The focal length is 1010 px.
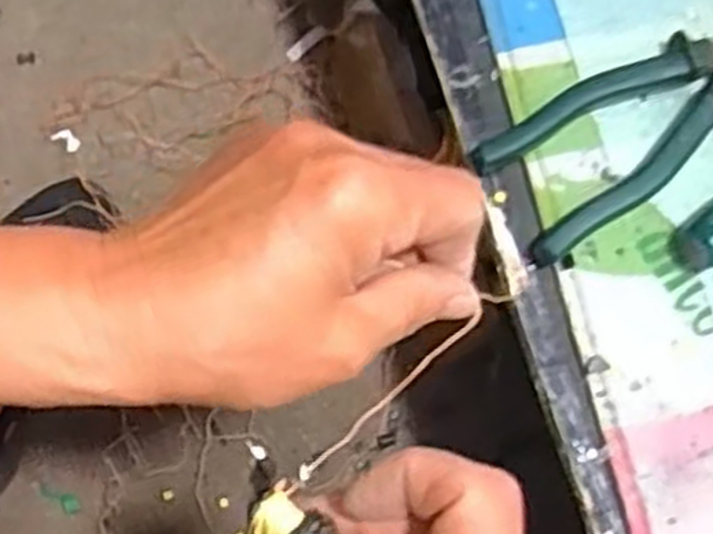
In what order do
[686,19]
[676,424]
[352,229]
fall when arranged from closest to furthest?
[352,229]
[676,424]
[686,19]

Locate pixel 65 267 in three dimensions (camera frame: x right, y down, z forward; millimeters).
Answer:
(-81, 0, 285)

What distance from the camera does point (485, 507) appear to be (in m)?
0.252

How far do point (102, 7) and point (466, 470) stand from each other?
2.252ft

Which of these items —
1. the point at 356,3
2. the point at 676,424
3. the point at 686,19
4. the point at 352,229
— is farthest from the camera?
the point at 356,3

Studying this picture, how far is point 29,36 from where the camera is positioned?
0.836 m

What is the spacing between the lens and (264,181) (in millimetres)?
284

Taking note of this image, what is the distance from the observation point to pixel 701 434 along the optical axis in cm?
49.3

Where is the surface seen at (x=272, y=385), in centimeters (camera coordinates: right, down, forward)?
(-2.4, 3.3, 28.7)

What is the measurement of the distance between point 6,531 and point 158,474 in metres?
0.116

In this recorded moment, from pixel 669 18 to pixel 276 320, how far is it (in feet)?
1.203

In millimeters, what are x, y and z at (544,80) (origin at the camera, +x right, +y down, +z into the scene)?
(100, -100, 541)

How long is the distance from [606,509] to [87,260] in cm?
30.6

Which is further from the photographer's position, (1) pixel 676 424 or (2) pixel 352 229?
(1) pixel 676 424

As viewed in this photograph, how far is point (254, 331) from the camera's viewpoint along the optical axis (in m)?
0.276

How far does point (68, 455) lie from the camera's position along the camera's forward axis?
74.6 centimetres

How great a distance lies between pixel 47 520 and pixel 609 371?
443 millimetres

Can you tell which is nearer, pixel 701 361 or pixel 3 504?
pixel 701 361

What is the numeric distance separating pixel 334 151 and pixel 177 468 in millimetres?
515

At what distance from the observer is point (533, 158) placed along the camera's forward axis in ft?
1.733

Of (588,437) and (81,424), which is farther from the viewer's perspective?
(81,424)

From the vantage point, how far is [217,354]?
276 millimetres

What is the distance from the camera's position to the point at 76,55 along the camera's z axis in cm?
82.9
